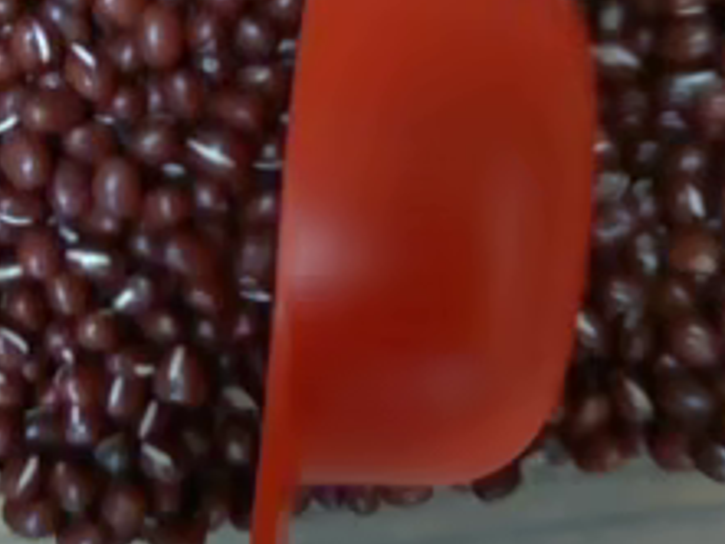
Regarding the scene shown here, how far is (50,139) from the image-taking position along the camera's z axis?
0.143m

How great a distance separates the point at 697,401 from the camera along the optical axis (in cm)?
14.0

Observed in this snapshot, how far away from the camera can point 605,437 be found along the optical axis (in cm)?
14.3

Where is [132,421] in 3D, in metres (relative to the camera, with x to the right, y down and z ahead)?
(-0.030, 0.020, 0.139)

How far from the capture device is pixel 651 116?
5.52 inches

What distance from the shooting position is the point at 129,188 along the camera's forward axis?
0.139 meters

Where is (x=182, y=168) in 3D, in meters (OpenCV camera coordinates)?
(-0.024, -0.014, 0.142)

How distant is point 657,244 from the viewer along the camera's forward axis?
5.57 inches

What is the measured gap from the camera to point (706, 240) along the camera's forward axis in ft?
0.455

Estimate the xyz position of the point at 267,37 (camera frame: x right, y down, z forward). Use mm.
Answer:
(-13, -31, 141)

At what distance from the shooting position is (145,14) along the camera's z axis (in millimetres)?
139

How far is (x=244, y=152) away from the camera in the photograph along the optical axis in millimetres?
140
